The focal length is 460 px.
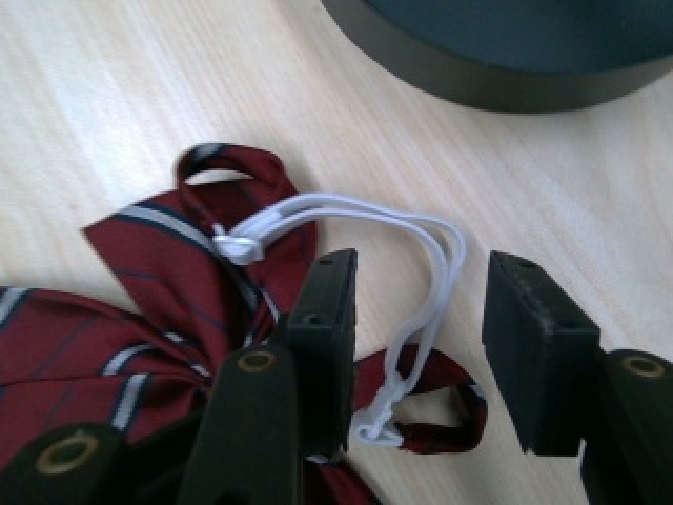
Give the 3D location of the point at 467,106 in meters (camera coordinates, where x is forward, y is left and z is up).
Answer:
(0.137, -0.040, 0.045)

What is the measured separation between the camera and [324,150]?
14.3 cm

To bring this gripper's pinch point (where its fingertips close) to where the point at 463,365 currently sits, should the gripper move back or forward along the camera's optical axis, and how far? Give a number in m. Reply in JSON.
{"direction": "forward", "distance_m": 0.024}

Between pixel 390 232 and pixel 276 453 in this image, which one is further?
pixel 390 232

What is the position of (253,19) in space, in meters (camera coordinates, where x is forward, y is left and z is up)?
(0.147, 0.026, 0.074)

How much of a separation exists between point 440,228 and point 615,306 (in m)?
0.058

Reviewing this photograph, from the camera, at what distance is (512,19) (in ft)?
0.441

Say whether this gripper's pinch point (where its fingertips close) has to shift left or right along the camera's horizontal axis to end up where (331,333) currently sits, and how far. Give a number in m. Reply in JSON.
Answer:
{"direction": "left", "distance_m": 0.019}

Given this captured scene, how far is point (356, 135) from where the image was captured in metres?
0.142

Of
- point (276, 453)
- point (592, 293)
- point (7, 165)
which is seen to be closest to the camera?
point (276, 453)

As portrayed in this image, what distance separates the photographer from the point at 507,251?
0.443 feet

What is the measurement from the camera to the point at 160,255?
5.17 inches

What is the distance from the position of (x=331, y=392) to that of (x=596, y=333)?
41 mm

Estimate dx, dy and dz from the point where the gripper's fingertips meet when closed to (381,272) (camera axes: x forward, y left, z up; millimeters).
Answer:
(28, 4, 2)

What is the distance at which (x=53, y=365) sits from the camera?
0.143 meters

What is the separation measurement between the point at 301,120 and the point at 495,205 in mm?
65

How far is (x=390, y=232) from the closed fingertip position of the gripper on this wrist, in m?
0.032

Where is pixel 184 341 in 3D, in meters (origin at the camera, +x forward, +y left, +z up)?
(0.131, 0.042, -0.025)

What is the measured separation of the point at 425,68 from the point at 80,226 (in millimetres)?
116

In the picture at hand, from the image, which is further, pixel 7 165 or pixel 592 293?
pixel 7 165

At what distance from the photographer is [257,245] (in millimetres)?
123

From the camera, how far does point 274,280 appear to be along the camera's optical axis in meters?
0.129

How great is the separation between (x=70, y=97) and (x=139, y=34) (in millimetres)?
30

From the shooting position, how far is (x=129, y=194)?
149mm

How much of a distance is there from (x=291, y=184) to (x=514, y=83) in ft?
0.223

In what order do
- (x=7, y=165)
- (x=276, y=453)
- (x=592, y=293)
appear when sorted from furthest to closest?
(x=7, y=165) > (x=592, y=293) > (x=276, y=453)
